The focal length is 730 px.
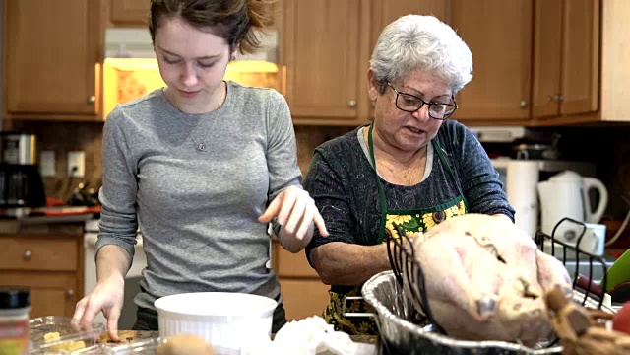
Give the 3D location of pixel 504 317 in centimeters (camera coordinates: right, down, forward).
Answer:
(19, 14, 74)

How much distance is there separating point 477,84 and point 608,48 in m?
0.87

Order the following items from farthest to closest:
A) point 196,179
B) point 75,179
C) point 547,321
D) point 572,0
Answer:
point 75,179, point 572,0, point 196,179, point 547,321

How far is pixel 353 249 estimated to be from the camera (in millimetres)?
1213

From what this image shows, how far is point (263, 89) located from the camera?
1309 mm

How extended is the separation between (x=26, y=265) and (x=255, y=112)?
6.93 feet

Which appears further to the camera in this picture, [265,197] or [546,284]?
[265,197]

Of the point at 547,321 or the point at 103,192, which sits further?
the point at 103,192

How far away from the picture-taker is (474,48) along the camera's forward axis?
328 centimetres

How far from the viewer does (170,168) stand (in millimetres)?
1211

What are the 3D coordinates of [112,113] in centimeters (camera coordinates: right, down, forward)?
(-34, -11, 124)

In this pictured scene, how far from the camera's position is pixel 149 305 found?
1.22 meters

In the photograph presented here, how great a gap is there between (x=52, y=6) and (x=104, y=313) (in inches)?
105

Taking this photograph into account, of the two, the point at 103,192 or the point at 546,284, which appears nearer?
the point at 546,284

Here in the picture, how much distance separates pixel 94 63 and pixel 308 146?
108 cm

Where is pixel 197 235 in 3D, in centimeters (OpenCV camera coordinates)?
(-19, 9, 120)

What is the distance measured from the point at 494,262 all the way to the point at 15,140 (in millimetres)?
2783

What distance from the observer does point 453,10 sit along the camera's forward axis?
3.35m

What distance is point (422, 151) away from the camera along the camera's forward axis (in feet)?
4.63

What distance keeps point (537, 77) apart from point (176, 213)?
233 cm

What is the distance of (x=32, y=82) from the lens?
338cm

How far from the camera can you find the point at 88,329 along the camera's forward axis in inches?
36.7

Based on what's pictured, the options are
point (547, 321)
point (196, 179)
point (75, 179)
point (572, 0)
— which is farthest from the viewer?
point (75, 179)
